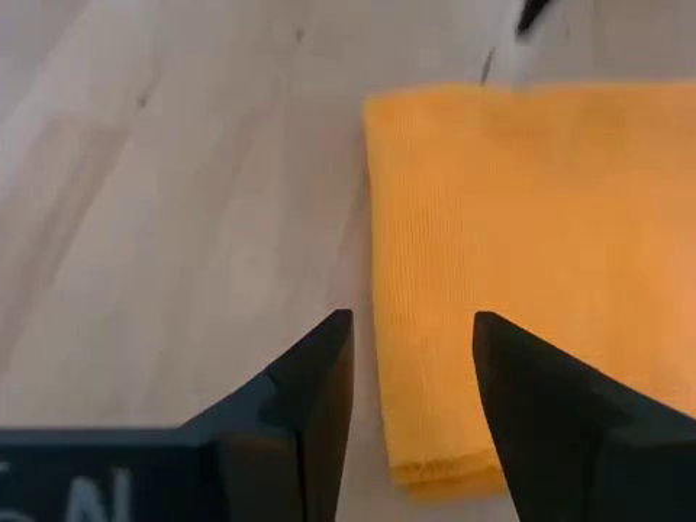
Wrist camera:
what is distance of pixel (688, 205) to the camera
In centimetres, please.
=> Roughly 18.3 cm.
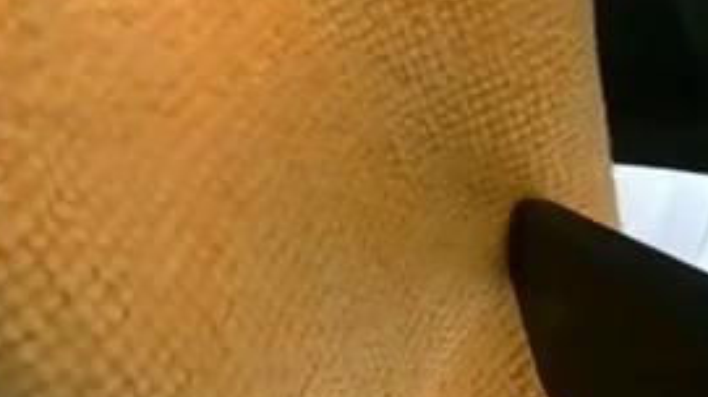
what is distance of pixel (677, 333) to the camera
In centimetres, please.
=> Roughly 8.4 cm.
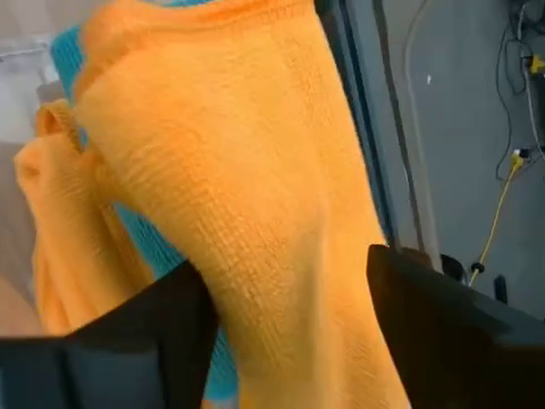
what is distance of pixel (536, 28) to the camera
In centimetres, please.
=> Roughly 245.1 cm.
